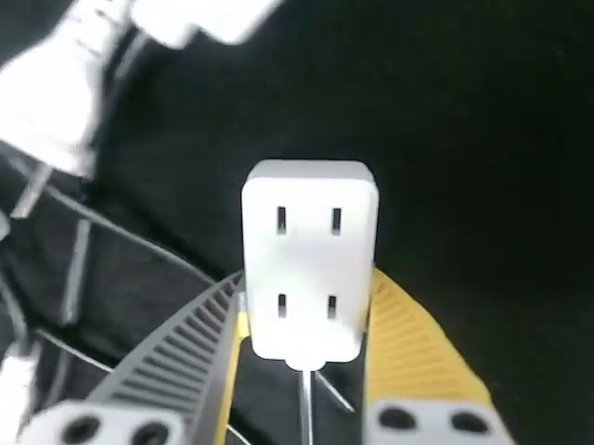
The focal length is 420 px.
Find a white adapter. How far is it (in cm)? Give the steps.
Location: (308, 210)
Edges: (245, 265), (371, 265)
Size in pixels = 371 - 245 = 126 px
Actual size ~ 3.1 cm
Depth = focal length * actual size / size in pixels = 420 * 3.1 / 126 = 10.3 cm
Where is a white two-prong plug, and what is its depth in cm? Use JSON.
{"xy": [52, 82], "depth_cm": 9.6}
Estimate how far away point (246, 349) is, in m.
0.14
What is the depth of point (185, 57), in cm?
10.3
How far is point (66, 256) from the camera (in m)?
0.13
